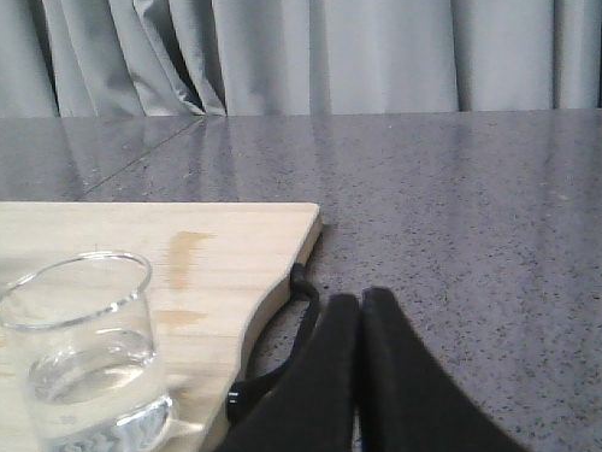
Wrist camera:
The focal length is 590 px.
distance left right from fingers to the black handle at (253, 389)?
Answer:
Left by 46 millimeters
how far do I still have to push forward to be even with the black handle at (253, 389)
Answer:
Roughly 99 millimeters
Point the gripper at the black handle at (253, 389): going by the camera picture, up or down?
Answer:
Down
